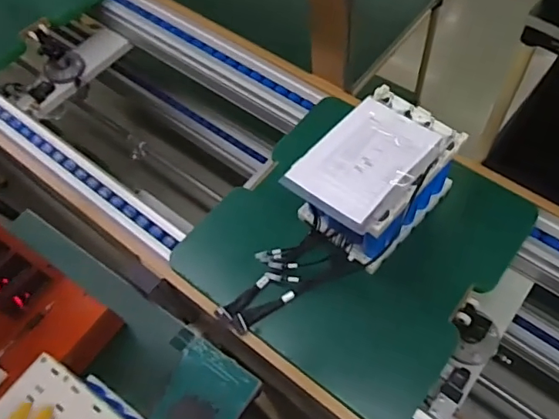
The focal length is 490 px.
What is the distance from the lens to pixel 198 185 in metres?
1.955

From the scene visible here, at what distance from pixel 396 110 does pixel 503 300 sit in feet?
1.374

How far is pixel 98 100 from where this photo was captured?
1.986m

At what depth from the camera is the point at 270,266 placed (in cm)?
85.2

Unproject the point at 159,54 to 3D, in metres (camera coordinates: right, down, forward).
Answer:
(-0.311, -0.405, 1.334)

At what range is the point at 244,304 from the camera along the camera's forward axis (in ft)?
2.734

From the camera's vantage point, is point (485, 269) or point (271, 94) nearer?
point (485, 269)

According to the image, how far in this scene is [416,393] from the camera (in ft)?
2.463

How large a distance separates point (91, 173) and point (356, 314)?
0.617m

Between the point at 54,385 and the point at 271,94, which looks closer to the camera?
the point at 54,385

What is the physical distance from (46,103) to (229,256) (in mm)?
722

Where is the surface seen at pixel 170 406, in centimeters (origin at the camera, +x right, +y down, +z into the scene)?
(-17.6, 32.0, 81.1)

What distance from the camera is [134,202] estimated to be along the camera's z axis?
3.356 ft

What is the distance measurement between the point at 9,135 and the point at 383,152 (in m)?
0.825

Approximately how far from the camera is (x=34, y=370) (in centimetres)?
69.1

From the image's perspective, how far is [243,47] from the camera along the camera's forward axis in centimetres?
117.0

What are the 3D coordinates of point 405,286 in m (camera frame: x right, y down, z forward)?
(0.211, 0.129, 0.812)

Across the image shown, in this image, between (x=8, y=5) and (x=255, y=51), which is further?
(x=8, y=5)

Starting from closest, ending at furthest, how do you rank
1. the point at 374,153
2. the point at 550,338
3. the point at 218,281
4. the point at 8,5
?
the point at 374,153 < the point at 218,281 < the point at 550,338 < the point at 8,5

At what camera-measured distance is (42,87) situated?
4.206ft

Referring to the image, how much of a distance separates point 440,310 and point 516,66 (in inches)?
16.72

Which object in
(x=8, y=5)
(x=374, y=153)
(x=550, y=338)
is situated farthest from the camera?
(x=8, y=5)

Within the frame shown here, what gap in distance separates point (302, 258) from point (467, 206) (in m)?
0.335
